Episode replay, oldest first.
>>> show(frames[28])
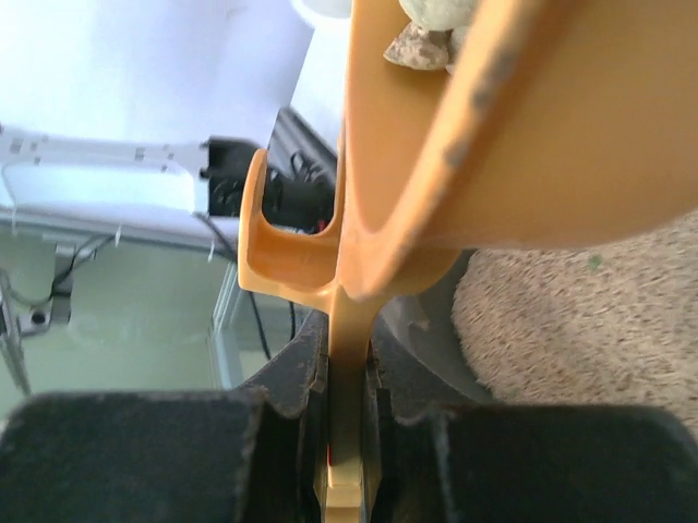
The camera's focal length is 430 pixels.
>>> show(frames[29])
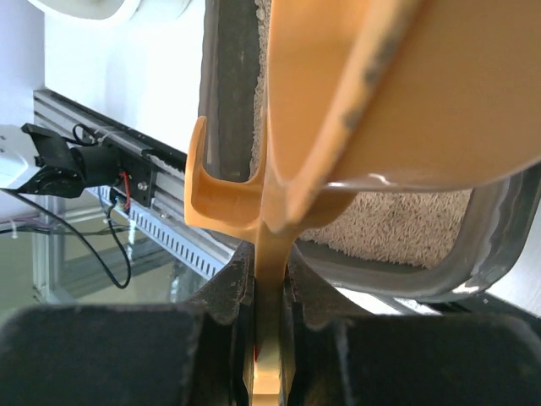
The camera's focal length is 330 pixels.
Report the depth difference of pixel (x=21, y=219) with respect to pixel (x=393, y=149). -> Roughly 66.9 cm
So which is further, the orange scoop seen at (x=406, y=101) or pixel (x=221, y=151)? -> Pixel (x=221, y=151)
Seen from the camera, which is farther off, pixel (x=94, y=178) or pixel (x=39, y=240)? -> Pixel (x=39, y=240)
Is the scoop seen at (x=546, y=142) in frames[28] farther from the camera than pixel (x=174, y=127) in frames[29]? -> No
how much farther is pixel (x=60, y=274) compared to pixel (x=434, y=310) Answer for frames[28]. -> Roughly 48.8 cm
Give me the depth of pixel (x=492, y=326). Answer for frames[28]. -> Roughly 25.4 cm
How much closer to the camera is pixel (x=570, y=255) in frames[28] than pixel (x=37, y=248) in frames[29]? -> 56.2 cm
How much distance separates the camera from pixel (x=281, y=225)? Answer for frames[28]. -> Roughly 50.6 cm
